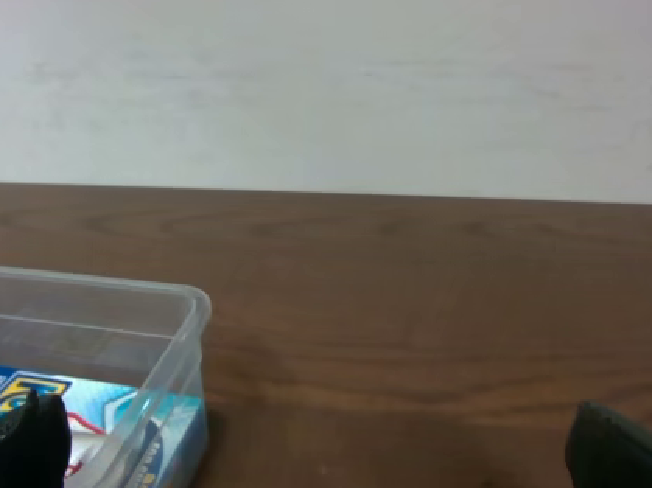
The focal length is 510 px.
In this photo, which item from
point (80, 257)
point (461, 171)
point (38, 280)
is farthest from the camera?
point (461, 171)

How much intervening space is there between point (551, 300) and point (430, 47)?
281mm

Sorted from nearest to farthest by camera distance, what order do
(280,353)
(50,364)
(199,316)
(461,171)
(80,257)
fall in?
(199,316), (50,364), (280,353), (80,257), (461,171)

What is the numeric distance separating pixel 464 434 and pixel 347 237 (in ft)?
0.86

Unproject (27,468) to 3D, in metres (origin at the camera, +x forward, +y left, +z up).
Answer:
(0.081, 0.049, -0.037)

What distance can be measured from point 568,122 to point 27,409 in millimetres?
574

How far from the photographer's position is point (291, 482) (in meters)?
0.28

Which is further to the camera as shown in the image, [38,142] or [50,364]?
[38,142]

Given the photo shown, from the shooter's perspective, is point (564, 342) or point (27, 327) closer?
point (27, 327)

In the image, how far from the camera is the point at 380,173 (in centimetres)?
59.7

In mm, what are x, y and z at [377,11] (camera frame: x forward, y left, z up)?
(513, -52, 234)

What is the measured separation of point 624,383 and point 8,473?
0.37m

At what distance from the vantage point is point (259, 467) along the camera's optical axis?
0.941 ft

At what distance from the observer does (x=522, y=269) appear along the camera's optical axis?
0.47m

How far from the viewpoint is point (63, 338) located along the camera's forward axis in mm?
305

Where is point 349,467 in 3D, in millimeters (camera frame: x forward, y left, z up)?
(286, -13, -128)

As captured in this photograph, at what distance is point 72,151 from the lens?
0.64 metres

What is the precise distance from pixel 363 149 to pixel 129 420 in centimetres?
44.0

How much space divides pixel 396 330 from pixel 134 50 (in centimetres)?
42.7

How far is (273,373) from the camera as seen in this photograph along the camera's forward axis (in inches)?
13.89

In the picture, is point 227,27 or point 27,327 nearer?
point 27,327

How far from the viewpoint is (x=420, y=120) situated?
560mm

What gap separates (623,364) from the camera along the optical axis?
0.35 metres
